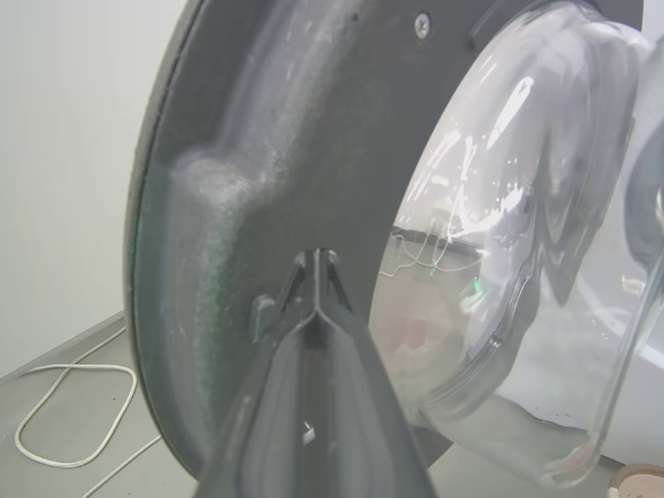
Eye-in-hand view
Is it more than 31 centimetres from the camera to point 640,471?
yes
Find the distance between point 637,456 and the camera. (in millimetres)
around 529 millimetres
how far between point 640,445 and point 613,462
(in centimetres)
around 6.4 centimetres
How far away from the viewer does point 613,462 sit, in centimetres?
around 55.9 centimetres
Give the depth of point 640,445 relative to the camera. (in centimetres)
around 52.0 centimetres
